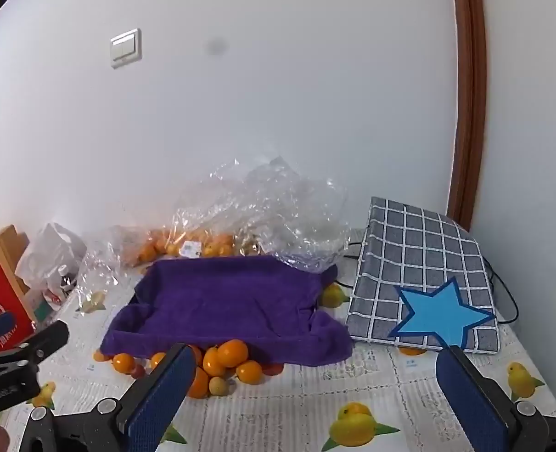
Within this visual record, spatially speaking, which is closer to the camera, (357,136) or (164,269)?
(164,269)

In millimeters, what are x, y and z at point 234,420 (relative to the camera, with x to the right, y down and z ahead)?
(-59, 225, 274)

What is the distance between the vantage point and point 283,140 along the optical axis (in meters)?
0.626

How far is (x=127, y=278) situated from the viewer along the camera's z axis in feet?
1.853

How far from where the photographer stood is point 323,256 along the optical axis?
492 mm

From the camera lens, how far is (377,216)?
21.00 inches

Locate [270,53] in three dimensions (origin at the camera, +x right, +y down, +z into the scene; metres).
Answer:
(-0.029, -0.382, 0.542)

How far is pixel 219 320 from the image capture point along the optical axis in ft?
1.409

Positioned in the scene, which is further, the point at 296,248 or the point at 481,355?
the point at 296,248

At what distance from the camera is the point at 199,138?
62.9 cm

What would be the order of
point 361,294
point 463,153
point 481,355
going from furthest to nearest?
1. point 463,153
2. point 361,294
3. point 481,355

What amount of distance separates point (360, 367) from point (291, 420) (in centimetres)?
11.6

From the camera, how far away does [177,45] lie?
1.746 feet

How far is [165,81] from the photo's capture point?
1.869 ft

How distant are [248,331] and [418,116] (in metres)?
0.586

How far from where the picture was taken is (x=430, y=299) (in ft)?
1.271

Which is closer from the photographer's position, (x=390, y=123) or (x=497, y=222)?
(x=497, y=222)

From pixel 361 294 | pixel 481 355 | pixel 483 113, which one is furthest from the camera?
pixel 483 113

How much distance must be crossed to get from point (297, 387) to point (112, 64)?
800mm

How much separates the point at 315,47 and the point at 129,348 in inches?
26.49

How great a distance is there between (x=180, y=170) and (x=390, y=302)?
1.814 ft

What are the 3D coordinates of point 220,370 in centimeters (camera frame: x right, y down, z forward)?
(-8.0, 18.2, 32.7)

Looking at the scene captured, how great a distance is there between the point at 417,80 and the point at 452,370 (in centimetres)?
65.6
